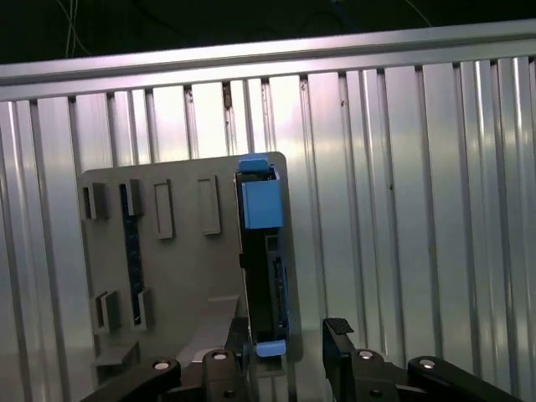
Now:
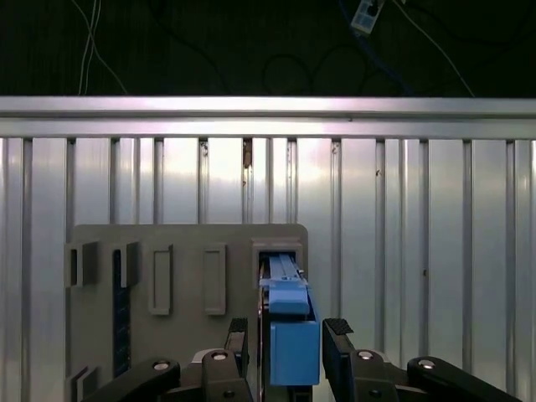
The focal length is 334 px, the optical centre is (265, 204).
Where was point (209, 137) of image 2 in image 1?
[192, 84]
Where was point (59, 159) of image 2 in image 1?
[63, 116]
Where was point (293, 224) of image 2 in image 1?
[272, 152]
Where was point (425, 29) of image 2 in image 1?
out of view
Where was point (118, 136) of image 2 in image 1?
[112, 91]
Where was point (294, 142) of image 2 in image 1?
[267, 83]
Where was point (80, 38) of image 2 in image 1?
[62, 29]
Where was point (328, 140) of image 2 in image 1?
[296, 77]
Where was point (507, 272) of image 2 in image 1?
[462, 179]
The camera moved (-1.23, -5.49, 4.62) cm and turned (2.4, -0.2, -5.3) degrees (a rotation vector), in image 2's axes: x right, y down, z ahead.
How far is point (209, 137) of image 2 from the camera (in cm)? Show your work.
Match in image 1: (192, 84)
Lens distortion: small
With the camera's turn undone = (192, 84) rotated by (-2.4, 0.2, 5.3) degrees = (205, 94)
Parallax in y = 94 - 137 = -43 px
Pixels from centre = 94 - 204 = -110 px
Depth = (focal length * move down - pixels from centre * move ahead) / parallax = (334 * (-5.49) - (-110) * 4.62) / (-43) = (-1833.66 - (-508.2)) / (-43) = -1325.46 / (-43) = 30.8 cm
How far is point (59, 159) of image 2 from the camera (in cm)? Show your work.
Match in image 1: (63, 116)
Lens distortion: small
With the camera's turn undone = (63, 116) rotated by (-2.4, 0.2, 5.3) degrees = (75, 113)
Parallax in y = 113 - 159 = -46 px
Pixels from centre = 113 - 204 = -91 px
Depth = (focal length * move down - pixels from centre * move ahead) / parallax = (334 * (-5.49) - (-91) * 4.62) / (-46) = (-1833.66 - (-420.42)) / (-46) = -1413.24 / (-46) = 30.7 cm
